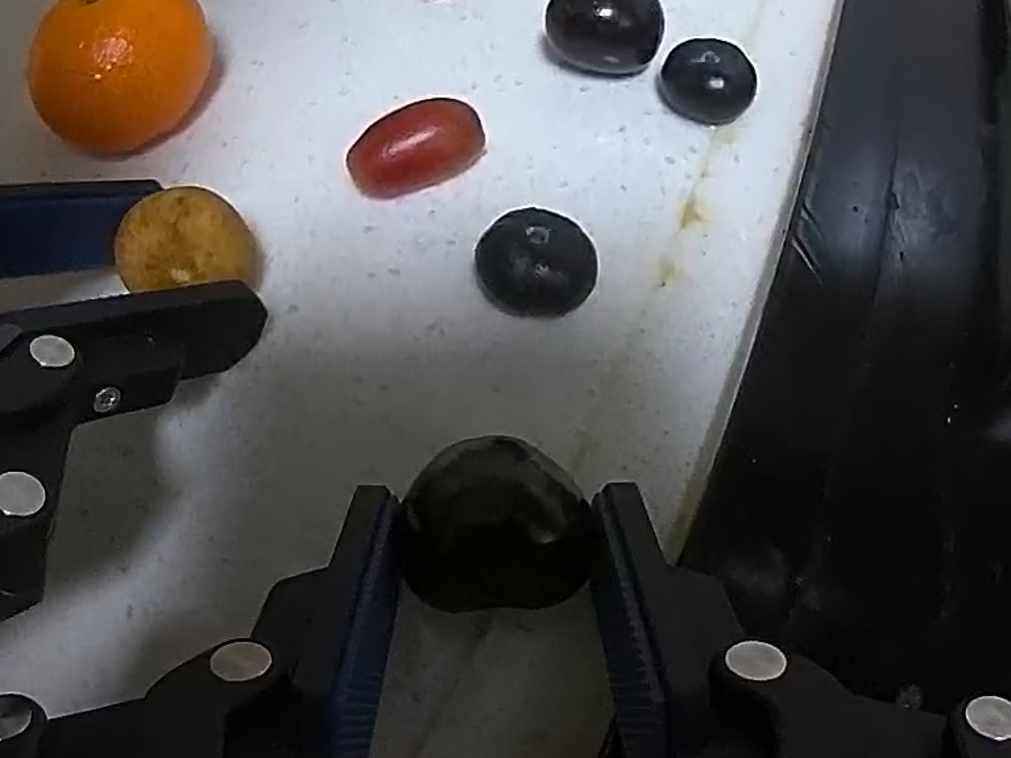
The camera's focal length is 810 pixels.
the red date-like fruit @ column 427, row 140 broader than 40 millimetres
Reply YES or NO. NO
How wide is the dark plum-like fruit @ column 493, row 521, so I know how far to open the claw in mm? Roughly is fine. 27
how far away is the red date-like fruit @ column 427, row 140 from the yellowish fruit @ column 186, row 235
Answer in mm. Roughly is fine. 53
